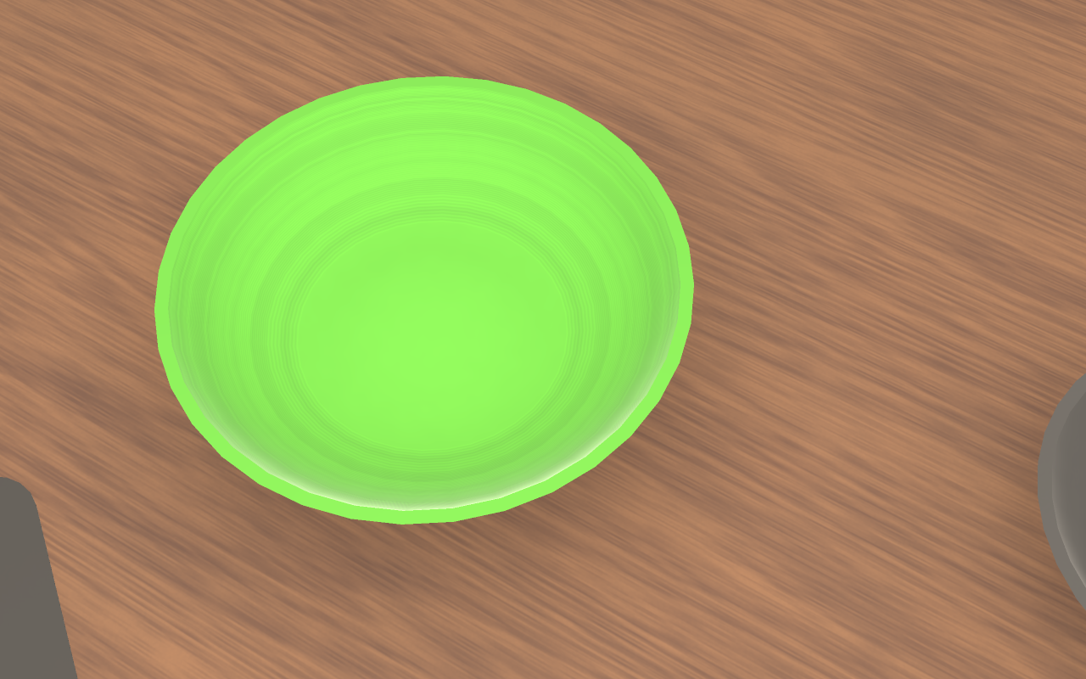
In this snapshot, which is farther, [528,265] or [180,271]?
[528,265]

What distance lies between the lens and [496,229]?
0.344m

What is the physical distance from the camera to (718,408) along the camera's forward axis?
322mm

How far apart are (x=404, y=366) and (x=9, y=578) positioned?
98mm

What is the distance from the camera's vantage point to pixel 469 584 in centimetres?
29.9

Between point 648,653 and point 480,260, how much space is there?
4.15 inches

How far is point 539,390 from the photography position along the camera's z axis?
1.050 ft

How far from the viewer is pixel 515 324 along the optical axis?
33.0 centimetres

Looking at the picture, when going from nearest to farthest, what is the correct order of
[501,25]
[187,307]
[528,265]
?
[187,307], [528,265], [501,25]

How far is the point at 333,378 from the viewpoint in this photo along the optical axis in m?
0.322

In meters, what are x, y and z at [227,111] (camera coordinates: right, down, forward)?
(-0.084, -0.061, 0.370)

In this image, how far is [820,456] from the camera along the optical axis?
0.315 meters

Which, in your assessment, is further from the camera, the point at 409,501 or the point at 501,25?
the point at 501,25

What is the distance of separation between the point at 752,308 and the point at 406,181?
9.2 cm

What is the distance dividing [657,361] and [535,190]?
0.064 m

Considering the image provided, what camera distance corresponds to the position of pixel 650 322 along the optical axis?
0.315 metres

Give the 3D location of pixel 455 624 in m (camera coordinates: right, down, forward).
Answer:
(-0.019, 0.061, 0.295)
